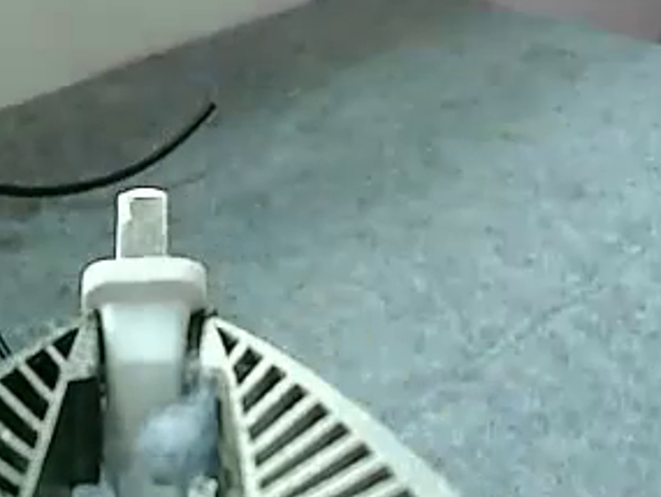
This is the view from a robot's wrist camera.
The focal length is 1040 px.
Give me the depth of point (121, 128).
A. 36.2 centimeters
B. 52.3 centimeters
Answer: B.
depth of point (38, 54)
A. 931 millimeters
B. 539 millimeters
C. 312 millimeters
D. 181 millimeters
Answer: B.
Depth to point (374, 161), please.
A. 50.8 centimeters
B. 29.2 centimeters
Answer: A.
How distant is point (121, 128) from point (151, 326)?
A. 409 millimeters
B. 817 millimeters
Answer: A.
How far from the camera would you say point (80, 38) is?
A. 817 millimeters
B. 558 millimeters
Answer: B.
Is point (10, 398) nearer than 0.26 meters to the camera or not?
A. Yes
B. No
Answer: A.
